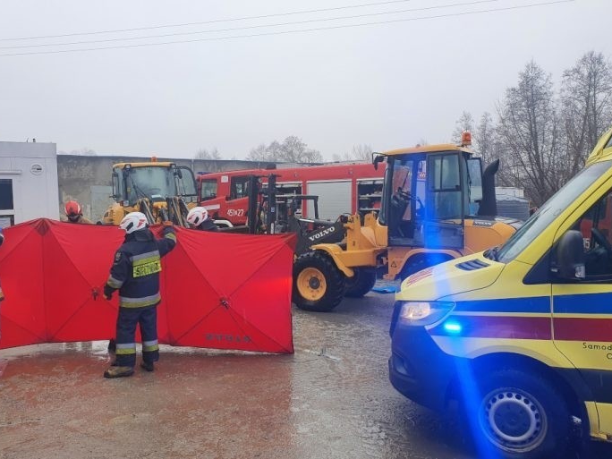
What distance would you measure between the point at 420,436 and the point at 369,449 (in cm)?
53

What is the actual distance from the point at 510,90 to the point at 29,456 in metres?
29.8

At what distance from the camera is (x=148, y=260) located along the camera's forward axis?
577cm

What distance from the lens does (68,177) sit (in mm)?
35117

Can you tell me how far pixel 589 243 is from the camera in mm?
3697

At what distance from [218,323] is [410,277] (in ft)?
8.89

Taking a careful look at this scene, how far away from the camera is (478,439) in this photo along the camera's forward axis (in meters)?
3.80

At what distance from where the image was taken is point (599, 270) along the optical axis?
11.4 ft

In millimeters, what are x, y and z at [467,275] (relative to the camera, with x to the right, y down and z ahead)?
(1283, 363, 3934)

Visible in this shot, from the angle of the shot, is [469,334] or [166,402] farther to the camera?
[166,402]

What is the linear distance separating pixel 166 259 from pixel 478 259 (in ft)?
12.9

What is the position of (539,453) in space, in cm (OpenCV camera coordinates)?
(168, 161, 355)

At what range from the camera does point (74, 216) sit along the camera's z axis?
8.21m

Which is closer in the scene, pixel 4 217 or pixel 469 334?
pixel 469 334

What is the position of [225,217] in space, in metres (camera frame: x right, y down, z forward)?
(-2.73, -0.40, 17.12)

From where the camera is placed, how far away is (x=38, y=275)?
652 cm

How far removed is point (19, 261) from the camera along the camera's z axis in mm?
6396

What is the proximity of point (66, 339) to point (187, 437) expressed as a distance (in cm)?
309

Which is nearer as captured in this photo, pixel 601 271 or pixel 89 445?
pixel 601 271

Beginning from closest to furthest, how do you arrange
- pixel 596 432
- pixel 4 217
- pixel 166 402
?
1. pixel 596 432
2. pixel 166 402
3. pixel 4 217

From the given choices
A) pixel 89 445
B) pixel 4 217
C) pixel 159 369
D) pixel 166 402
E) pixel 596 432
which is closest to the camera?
pixel 596 432

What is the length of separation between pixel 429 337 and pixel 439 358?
0.57 ft

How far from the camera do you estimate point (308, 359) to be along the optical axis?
638 centimetres
